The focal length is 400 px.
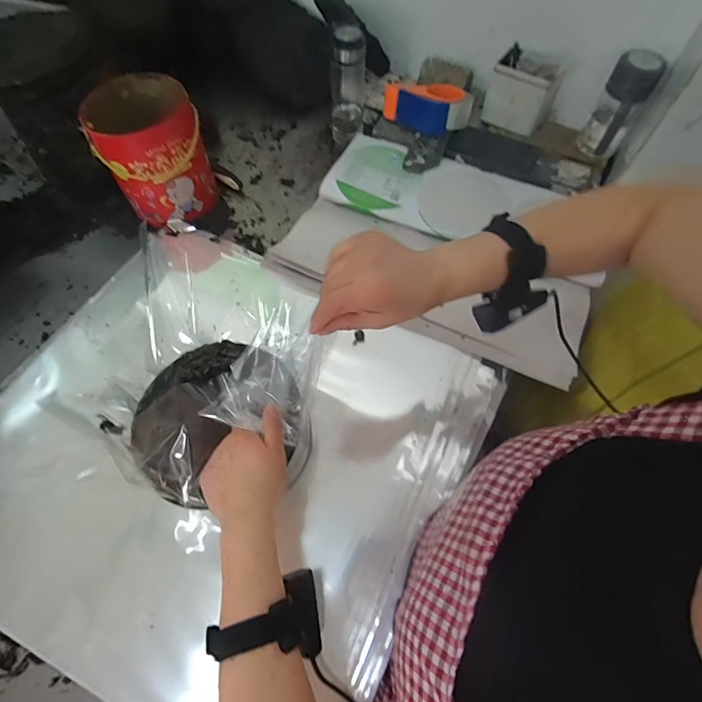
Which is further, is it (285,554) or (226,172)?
(226,172)

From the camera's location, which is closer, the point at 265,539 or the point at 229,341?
the point at 265,539

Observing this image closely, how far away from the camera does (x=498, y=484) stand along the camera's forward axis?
0.885ft

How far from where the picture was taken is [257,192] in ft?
2.661

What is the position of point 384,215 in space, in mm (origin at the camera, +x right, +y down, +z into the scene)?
(62, -251, 744)

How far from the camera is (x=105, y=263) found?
0.711m

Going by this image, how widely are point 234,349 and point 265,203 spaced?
0.427 metres

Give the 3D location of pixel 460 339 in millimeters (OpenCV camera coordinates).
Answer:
(168, -18, 619)

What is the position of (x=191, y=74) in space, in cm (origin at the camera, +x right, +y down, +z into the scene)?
(-33.6, -58.2, 84.8)

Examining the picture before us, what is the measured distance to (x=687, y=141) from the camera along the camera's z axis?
0.634 metres

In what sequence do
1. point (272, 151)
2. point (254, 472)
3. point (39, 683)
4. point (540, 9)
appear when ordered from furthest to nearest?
point (272, 151) → point (540, 9) → point (39, 683) → point (254, 472)

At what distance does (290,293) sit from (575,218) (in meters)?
0.421

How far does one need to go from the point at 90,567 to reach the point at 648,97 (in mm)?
1098

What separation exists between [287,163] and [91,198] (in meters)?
0.384

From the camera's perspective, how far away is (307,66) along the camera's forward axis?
0.920 m

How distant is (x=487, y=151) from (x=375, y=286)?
65.1 cm

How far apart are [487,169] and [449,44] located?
342mm

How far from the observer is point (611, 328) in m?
0.798

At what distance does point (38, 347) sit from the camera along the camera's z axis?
629 millimetres

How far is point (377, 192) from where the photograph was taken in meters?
0.761

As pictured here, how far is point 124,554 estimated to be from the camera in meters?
0.471

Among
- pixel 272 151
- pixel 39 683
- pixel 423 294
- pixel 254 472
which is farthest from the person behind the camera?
pixel 272 151

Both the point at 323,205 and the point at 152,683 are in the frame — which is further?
the point at 323,205
